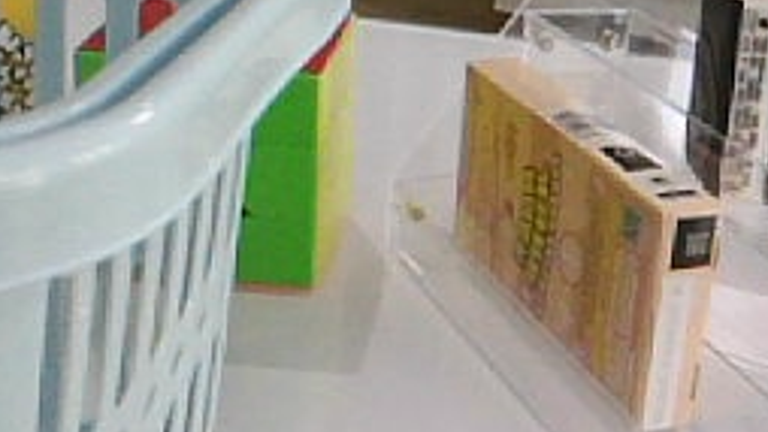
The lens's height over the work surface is 27.4 cm.
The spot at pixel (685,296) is 5.7 cm above the work surface.
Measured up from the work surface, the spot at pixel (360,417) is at 0.0 cm.
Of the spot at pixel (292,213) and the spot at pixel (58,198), the spot at pixel (292,213) is lower.
